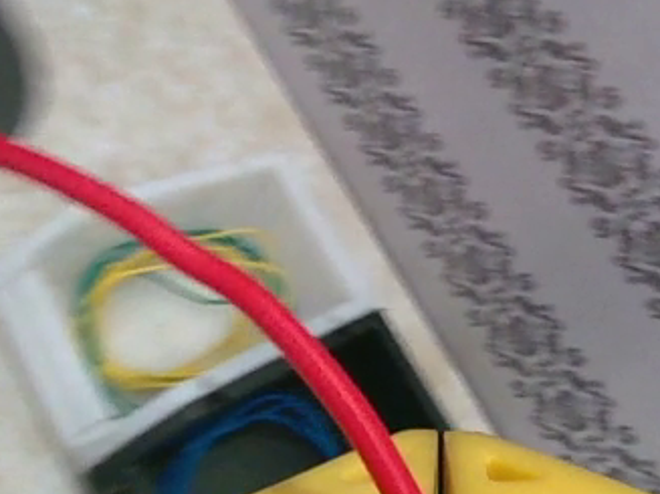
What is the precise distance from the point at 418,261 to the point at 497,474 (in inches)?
20.92

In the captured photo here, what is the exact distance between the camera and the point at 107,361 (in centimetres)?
46.6

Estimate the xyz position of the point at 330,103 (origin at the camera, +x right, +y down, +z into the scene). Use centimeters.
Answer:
(0.1, -11.5, 63.4)

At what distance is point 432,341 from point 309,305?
0.133 meters

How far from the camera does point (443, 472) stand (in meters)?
0.081

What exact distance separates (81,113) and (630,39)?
0.365m

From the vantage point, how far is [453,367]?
606 mm

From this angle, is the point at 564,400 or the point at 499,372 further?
the point at 499,372

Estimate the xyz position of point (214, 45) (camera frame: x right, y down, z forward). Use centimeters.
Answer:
(-9.3, -16.5, 65.3)

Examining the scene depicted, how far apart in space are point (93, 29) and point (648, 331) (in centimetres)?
44.7

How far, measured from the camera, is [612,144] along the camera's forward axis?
46.4cm

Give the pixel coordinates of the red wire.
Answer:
[186,257]

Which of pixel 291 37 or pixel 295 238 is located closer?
pixel 295 238

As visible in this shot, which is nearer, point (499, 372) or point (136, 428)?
point (136, 428)

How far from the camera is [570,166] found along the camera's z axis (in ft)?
1.608

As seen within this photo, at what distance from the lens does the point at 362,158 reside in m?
0.624

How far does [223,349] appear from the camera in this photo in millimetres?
515

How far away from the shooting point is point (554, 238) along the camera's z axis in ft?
1.689
